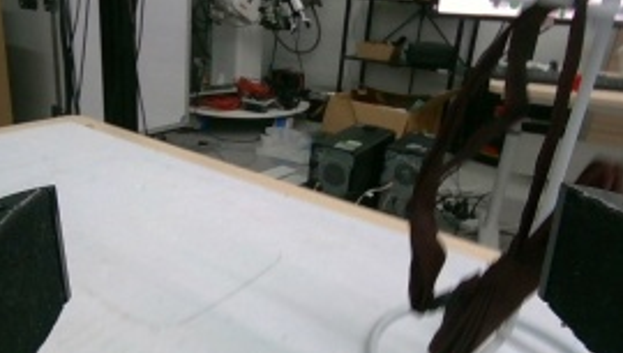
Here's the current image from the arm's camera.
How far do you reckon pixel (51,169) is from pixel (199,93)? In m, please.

2.593 m

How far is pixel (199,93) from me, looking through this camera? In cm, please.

303.8 cm

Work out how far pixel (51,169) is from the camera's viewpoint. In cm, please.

52.7 cm

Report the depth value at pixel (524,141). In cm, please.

181.6 cm

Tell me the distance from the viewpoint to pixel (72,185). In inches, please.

19.3 in

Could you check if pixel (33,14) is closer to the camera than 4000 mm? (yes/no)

yes

